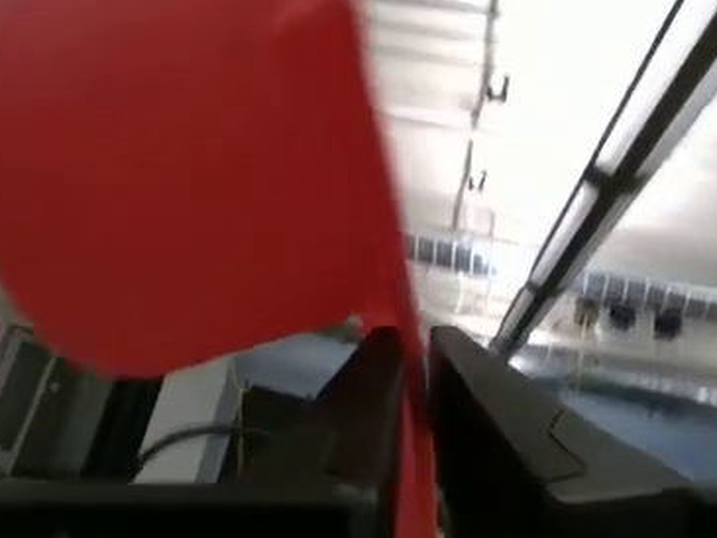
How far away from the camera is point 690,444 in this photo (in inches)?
142.15

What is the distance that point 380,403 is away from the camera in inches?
2.98

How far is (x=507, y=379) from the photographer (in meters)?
0.083

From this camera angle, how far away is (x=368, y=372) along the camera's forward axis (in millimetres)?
86

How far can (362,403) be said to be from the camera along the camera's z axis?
0.076m

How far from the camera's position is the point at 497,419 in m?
0.073

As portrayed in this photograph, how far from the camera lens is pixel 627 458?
2.49 inches

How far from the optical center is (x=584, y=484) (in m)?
0.057
